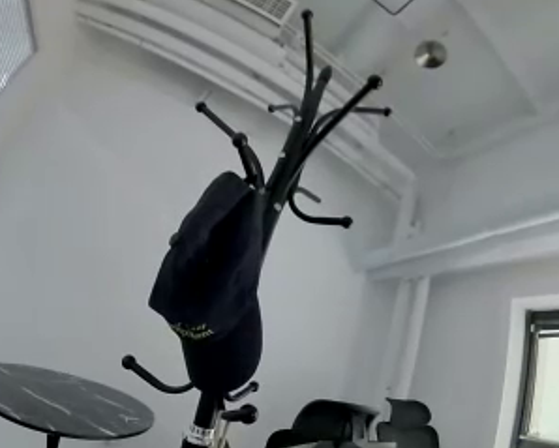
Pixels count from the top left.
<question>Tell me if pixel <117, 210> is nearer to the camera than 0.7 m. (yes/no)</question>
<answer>no</answer>
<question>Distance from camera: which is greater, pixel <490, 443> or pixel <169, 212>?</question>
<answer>pixel <169, 212></answer>
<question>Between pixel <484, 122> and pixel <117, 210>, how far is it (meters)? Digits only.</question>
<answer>2.69</answer>
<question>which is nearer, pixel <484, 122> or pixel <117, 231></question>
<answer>pixel <117, 231></answer>
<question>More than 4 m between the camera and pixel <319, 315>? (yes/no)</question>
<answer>no</answer>
